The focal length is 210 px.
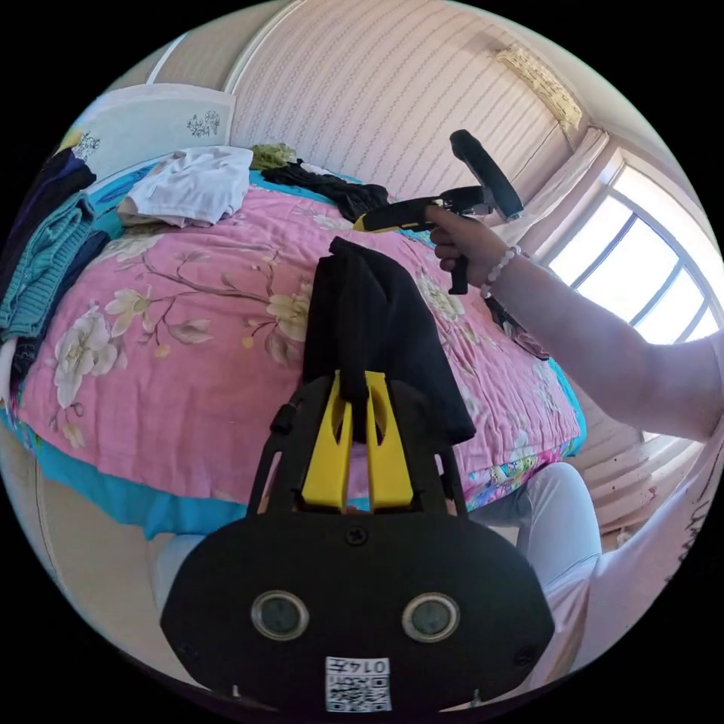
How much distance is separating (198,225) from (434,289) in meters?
0.633

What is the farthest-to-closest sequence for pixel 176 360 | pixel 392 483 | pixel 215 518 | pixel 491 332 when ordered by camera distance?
pixel 491 332
pixel 176 360
pixel 215 518
pixel 392 483

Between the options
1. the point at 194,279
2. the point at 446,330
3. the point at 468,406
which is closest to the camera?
the point at 194,279

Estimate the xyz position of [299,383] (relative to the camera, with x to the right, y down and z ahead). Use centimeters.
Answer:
(-7.3, 1.5, 22.8)

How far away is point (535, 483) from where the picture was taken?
0.412m

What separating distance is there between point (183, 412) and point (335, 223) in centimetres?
62.0

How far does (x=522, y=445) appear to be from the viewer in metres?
0.384

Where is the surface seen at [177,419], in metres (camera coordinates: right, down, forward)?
(-0.178, 0.047, 0.151)

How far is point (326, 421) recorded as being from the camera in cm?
8.6

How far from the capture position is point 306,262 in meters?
0.362

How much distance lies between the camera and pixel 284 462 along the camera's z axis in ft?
0.225

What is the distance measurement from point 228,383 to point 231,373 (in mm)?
12

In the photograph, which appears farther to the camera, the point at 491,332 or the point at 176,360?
the point at 491,332

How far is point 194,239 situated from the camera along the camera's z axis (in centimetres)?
27.0

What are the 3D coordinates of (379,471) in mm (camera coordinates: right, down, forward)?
(5, 35, 68)

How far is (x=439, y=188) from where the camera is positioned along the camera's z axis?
4.768ft

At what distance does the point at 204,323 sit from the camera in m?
0.209

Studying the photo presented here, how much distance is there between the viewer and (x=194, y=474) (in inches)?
5.56

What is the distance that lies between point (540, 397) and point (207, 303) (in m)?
0.862

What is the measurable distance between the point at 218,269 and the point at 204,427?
23.6 cm

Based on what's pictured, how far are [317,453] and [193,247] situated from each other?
0.416 m

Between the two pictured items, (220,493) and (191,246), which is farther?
(191,246)

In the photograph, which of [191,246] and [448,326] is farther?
[448,326]
